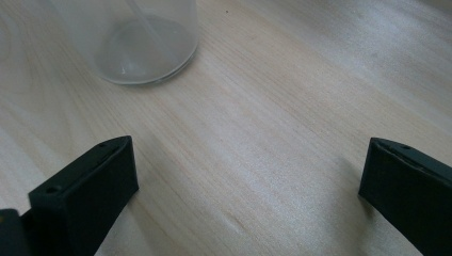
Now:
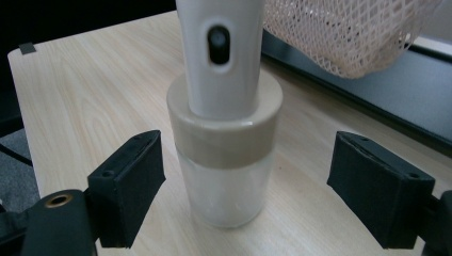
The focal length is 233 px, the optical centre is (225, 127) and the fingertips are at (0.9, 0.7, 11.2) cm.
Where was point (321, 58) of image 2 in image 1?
out of view
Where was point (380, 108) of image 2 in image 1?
out of view
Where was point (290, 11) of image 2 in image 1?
out of view
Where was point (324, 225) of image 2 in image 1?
[283, 75]
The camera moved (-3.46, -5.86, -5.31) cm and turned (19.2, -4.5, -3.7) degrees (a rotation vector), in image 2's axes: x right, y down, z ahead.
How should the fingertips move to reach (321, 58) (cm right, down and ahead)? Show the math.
Same point in image 1: out of view, so can't triangulate
Depth by eye ≈ 20.9 cm
Right of the camera = (x - centre x) × depth / focal length = (321 - 225) × 20.9 / 233 = 8.6 cm
Down from the camera = (y - centre y) × depth / focal length = (58 - 127) × 20.9 / 233 = -6.2 cm
From the fingertips = (right, down, depth) - fingertips = (8.6, -6.2, 20.9) - (0.9, 0.7, 11.2) = (7.7, -6.9, 9.7) cm
Between the fingers? no
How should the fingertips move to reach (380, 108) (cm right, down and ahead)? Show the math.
Same point in image 1: out of view, so can't triangulate
Depth by eye ≈ 25.0 cm
Right of the camera ≈ 16.8 cm
Down from the camera ≈ -2.1 cm
From the fingertips = (right, down, depth) - fingertips = (16.8, -2.1, 25.0) - (0.9, 0.7, 11.2) = (15.9, -2.8, 13.8) cm
Between the fingers? no
